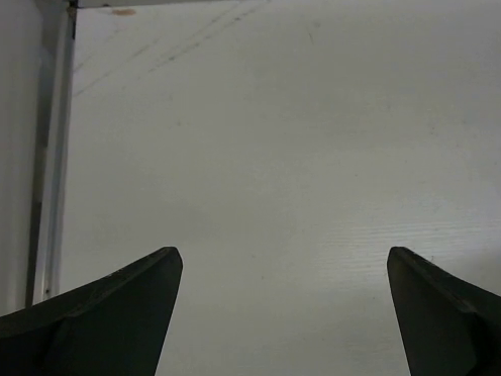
distance from fingertips to the metal strip at (47,167) ... 41.2 cm
